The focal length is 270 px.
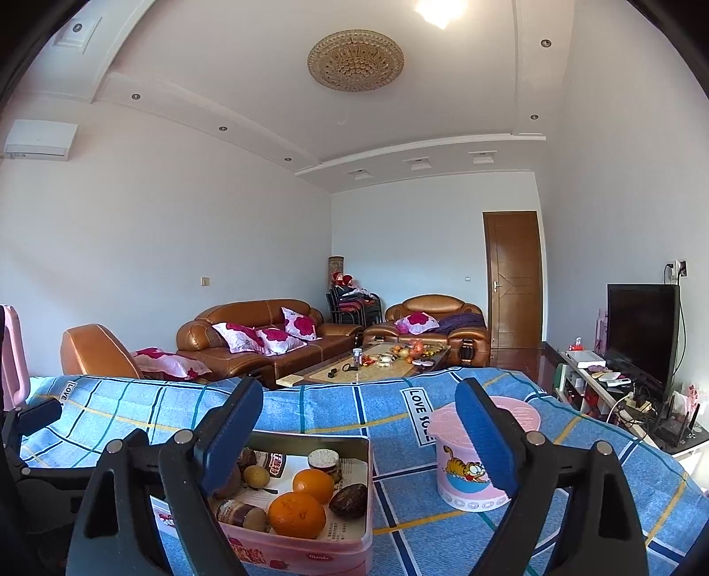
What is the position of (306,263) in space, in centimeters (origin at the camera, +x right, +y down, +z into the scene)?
(-78.3, -64.1, 411.3)

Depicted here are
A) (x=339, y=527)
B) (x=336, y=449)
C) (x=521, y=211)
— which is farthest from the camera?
(x=521, y=211)

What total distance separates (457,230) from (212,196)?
11.368ft

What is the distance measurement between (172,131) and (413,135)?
112.09 inches

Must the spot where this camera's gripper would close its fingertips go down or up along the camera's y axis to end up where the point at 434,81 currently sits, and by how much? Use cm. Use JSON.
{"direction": "up", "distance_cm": 213.5}

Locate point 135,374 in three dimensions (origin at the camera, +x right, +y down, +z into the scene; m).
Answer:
(-0.934, 0.293, 0.839)

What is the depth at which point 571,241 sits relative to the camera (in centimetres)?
237.8

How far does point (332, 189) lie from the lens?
14.940 ft

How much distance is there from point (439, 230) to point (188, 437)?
4.38 meters

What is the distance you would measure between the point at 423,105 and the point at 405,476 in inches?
123.22

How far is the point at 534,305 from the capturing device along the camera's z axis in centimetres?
353.7

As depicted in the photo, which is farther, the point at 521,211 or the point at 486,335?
the point at 521,211

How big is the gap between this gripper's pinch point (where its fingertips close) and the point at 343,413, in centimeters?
23.4

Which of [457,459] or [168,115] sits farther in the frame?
[168,115]

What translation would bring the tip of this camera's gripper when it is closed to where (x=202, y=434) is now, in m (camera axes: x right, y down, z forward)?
(-0.050, 0.004, -0.060)

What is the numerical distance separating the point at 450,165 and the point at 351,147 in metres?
1.53

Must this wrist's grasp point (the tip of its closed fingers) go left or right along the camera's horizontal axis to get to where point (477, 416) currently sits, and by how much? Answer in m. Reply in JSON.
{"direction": "right", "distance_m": 0.044}

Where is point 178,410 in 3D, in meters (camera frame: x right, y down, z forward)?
(-0.260, 0.152, 0.312)

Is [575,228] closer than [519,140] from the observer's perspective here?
Yes

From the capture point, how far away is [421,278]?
164.08 inches

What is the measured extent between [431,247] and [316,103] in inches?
107.30

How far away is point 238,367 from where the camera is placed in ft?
6.01

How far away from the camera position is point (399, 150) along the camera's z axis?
320.7 cm

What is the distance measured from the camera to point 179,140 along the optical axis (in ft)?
6.69

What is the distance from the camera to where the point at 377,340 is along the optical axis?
324.5cm

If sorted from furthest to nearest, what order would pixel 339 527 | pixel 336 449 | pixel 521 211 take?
pixel 521 211 → pixel 336 449 → pixel 339 527

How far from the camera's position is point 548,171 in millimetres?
2707
